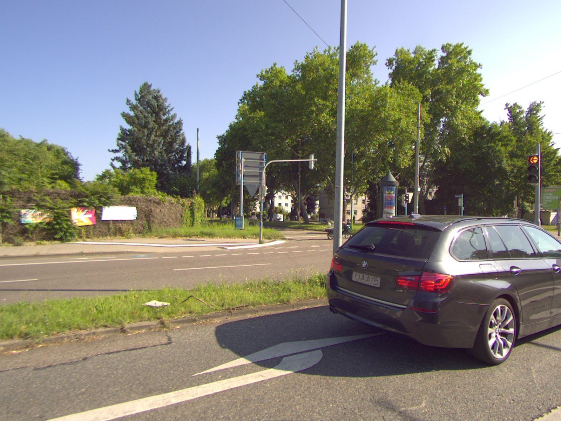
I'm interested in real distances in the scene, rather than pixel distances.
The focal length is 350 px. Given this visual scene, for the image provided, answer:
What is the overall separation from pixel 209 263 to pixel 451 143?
46294 millimetres

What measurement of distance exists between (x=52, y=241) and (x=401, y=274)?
15989 millimetres

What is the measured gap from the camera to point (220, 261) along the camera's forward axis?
10.1 m

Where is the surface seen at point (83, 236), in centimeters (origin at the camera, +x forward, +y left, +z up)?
(1691, 961, -124)

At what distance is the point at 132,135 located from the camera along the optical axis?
117 ft

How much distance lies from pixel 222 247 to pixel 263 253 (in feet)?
10.5

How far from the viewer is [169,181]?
121 feet

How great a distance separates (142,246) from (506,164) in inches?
1861

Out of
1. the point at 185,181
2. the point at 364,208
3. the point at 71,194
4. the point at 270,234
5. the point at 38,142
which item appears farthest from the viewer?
the point at 364,208

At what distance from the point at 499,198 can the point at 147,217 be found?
145 ft

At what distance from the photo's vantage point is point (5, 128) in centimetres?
3970

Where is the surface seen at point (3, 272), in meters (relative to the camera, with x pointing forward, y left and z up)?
(8.08, 6.45, -1.38)

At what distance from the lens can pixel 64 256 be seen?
37.1 ft

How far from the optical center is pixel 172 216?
23067 mm

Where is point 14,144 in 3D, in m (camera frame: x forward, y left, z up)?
(34.75, 26.54, 6.39)

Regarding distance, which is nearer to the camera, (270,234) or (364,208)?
(270,234)

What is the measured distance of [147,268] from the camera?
8.75 m

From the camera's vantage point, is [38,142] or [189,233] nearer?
[189,233]

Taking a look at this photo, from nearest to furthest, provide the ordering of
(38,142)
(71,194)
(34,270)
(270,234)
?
(34,270) < (71,194) < (270,234) < (38,142)

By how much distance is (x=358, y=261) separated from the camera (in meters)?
3.70

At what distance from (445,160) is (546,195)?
13176mm

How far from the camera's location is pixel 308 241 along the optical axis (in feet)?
63.2
